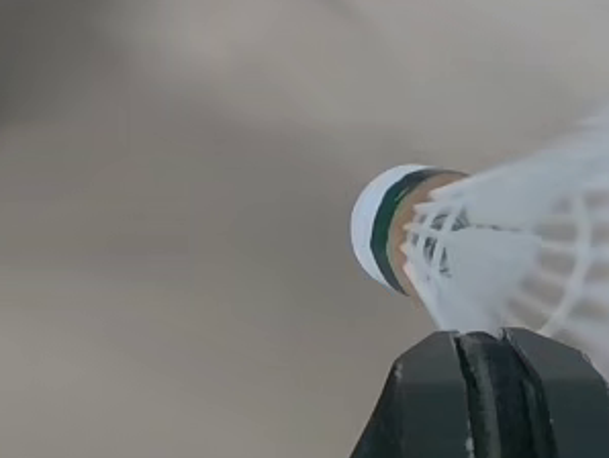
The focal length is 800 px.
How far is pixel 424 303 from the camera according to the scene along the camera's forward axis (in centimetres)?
13.2

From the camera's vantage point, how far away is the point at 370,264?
0.151 metres

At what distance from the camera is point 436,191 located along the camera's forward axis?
0.142 metres

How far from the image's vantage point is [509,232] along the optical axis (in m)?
0.130

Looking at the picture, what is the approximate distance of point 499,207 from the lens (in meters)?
0.133

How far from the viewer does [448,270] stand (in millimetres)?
131

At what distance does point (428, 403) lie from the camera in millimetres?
70

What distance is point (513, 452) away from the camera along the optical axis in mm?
65

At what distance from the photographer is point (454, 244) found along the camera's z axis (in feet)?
0.436
